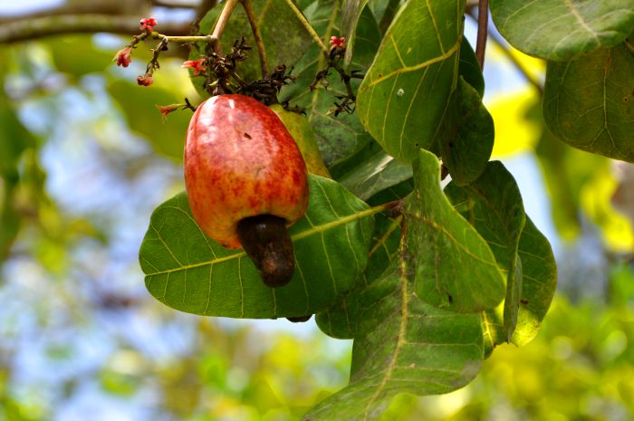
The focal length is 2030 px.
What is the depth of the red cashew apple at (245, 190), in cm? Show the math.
Edges: (267, 105), (267, 285)
Physical size ≈ 7.2 cm
Size in the image = 285 - 105 = 180 px
Distance from the camera = focal length * physical size / size in the image = 2030 * 7.2 / 180 = 81.2 cm
